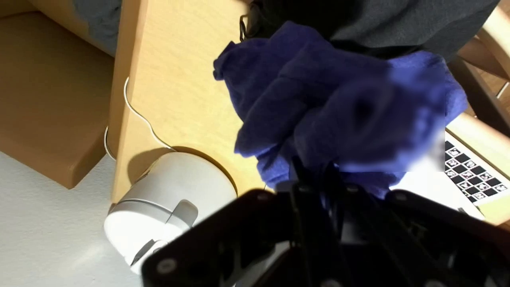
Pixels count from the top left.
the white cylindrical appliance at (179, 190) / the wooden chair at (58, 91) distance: 0.654 m.
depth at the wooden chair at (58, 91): 0.996 m.
